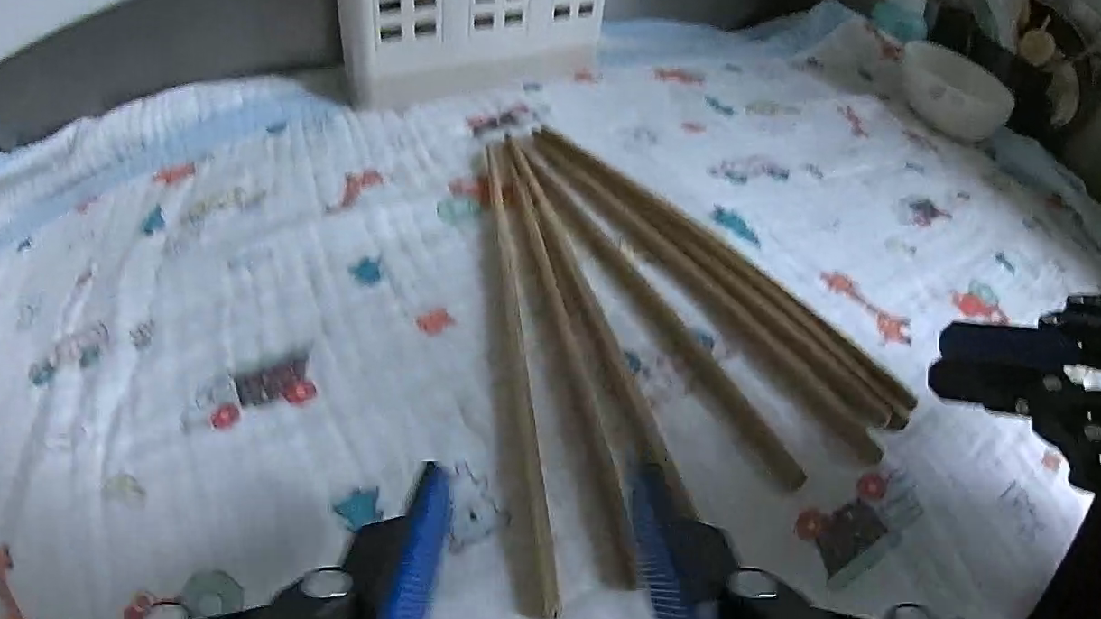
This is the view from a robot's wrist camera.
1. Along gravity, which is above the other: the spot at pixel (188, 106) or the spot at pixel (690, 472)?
the spot at pixel (188, 106)
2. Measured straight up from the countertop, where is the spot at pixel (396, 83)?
about 1.5 cm
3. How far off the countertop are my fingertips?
about 3.3 cm
